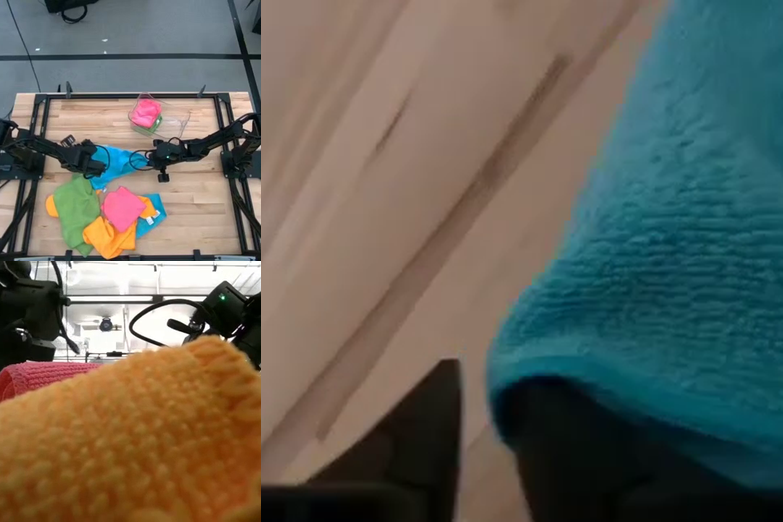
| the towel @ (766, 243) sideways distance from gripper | right 4.9 cm |
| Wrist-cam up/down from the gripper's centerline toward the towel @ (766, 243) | up |
